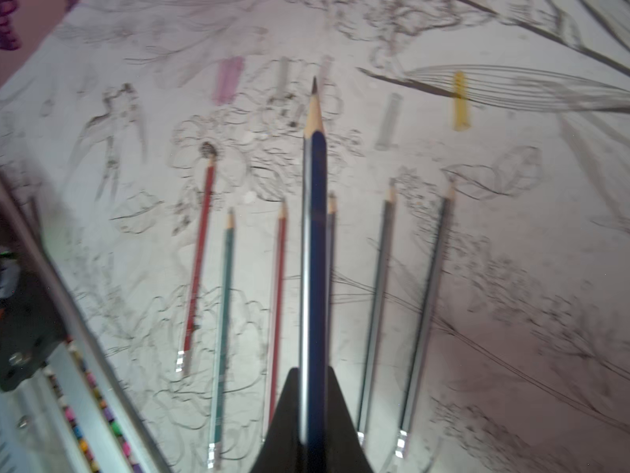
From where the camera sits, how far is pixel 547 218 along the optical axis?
188 millimetres

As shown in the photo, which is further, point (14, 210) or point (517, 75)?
point (14, 210)

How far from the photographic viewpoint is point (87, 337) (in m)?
0.238

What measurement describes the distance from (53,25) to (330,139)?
0.437 m

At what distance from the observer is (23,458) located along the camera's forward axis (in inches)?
8.73

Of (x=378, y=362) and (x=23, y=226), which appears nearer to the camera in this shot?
(x=378, y=362)

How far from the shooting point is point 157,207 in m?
0.253

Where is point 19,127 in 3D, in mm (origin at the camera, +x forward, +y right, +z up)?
(320, -369, 127)

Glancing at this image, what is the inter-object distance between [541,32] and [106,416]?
0.462 m

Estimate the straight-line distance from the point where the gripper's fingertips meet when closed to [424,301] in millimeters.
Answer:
124

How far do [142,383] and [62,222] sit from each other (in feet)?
0.605

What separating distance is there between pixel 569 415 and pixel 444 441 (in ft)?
0.240

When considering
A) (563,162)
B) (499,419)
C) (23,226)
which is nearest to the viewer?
(499,419)

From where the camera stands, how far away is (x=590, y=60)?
20.5 cm

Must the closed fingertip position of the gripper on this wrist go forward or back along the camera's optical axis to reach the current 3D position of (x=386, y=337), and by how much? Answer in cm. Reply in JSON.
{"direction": "forward", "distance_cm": 9.5}

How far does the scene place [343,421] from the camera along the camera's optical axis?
71 millimetres

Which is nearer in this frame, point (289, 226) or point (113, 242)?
point (289, 226)

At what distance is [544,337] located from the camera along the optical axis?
0.174 meters

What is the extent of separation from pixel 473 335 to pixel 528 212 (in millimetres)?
90

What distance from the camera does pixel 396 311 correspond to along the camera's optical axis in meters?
0.193

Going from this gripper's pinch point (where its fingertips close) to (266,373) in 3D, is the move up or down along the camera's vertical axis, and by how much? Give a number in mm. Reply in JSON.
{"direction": "down", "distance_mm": 47}

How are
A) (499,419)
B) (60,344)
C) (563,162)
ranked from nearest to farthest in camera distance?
1. (499,419)
2. (563,162)
3. (60,344)

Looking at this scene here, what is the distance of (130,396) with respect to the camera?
21.8 centimetres

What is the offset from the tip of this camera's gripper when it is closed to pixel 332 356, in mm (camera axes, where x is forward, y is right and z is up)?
(99, 14, -32)

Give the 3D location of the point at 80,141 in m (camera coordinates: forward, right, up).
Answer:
(0.293, -0.266, 0.101)

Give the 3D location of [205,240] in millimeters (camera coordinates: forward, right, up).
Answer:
(235, -98, -3)
